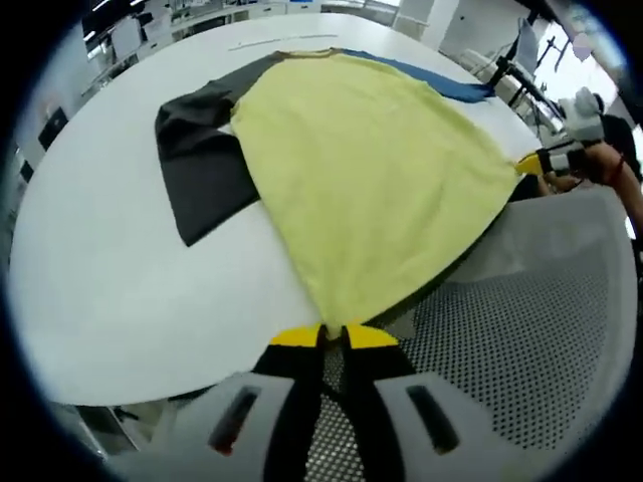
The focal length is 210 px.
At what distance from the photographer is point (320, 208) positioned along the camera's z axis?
0.16m

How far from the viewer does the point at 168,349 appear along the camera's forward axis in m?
0.11

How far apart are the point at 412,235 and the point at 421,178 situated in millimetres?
67

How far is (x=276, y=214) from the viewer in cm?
15.6

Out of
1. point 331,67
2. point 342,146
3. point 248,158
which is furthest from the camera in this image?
point 331,67

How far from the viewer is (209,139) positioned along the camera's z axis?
0.17 m

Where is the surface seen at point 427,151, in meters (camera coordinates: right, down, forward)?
(0.111, -0.098, 0.210)

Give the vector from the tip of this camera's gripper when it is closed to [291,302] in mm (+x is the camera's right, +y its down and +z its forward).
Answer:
(-24, -5, 16)

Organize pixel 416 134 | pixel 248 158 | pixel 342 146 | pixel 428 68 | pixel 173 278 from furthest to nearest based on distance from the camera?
pixel 428 68 > pixel 416 134 > pixel 342 146 > pixel 248 158 > pixel 173 278

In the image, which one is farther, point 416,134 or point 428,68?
point 428,68

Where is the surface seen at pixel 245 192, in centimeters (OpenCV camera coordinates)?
(-7.0, -3.7, 16.2)

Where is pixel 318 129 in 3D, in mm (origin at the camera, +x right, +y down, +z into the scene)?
(-12, -112, 199)

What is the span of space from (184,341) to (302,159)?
182mm

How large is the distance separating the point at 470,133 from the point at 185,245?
396 millimetres

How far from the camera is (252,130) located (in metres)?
0.19

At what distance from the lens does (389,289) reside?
14.9 centimetres

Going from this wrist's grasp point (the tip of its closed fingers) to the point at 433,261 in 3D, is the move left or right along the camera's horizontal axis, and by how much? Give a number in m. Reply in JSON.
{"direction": "right", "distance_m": 0.087}

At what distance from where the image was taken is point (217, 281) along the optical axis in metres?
0.14

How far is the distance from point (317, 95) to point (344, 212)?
173 mm

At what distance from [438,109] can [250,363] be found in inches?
15.44

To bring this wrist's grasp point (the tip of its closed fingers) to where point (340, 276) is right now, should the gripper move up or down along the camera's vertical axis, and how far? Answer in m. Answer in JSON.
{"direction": "up", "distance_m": 0.023}

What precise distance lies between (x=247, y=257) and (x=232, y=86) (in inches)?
10.18

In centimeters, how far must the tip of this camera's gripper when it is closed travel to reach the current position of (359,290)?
3.3

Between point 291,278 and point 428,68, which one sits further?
point 428,68

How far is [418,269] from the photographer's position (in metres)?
0.16

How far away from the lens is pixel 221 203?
0.512 ft

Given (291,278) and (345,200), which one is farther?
(345,200)
